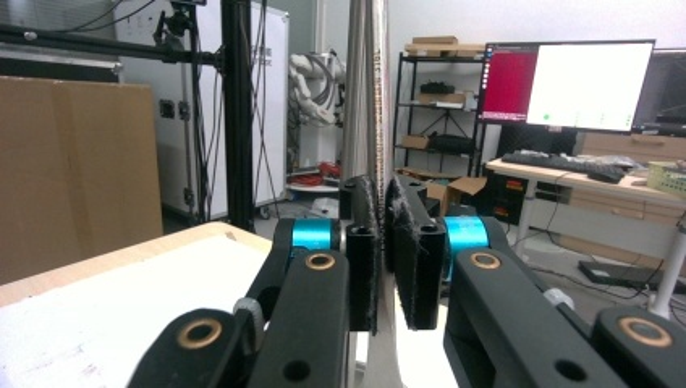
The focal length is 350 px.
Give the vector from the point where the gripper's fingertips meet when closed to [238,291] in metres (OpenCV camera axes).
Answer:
(-0.141, 0.118, 0.331)

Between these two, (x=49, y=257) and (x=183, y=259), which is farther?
(x=49, y=257)

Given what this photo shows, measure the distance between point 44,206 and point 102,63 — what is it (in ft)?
2.546

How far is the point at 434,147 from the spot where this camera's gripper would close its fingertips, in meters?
2.940

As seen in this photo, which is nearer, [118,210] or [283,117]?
[118,210]

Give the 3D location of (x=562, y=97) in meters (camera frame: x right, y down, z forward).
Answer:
(0.921, -0.402, 1.469)

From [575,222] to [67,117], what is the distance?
228.5 cm

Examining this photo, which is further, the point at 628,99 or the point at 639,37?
the point at 639,37

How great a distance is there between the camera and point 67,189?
1.482 metres

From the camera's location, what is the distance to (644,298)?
5.462 feet

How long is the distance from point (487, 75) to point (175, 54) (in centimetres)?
127.7

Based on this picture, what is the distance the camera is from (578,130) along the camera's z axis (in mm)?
1489

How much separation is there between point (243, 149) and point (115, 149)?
71.8cm

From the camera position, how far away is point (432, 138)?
2.959 metres

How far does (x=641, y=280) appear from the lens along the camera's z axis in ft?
5.778

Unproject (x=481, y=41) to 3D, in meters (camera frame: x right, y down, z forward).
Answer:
(1.053, -1.162, 2.670)

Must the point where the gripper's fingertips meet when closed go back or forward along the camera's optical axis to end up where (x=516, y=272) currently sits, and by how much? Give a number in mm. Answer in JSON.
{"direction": "back", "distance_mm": 47}

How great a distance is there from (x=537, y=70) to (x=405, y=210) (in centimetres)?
169.7

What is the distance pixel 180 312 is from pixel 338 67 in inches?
108.40

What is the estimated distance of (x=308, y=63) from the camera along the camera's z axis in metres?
2.729

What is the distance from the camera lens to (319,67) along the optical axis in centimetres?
279.6

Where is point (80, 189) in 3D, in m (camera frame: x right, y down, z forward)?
(-1.147, -0.015, 1.521)

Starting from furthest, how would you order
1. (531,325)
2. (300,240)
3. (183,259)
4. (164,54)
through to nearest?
(164,54) → (183,259) → (300,240) → (531,325)

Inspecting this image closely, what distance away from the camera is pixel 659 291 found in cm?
145.1

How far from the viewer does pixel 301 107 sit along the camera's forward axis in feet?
9.228

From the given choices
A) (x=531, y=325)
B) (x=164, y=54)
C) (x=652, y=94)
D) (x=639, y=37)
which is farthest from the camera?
(x=639, y=37)

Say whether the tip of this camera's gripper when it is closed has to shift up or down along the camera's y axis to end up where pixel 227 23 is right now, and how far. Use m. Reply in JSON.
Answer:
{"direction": "up", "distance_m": 0.589}
